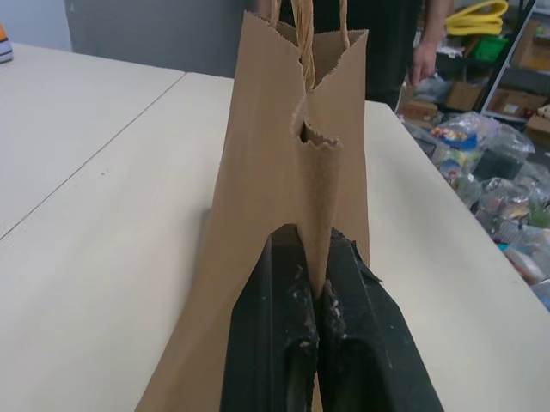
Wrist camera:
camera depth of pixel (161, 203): 0.279 m
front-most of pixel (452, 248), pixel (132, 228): Pixel (132, 228)
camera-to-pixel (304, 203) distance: 0.066 m
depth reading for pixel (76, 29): 0.804 m
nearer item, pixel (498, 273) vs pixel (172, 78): Pixel (498, 273)
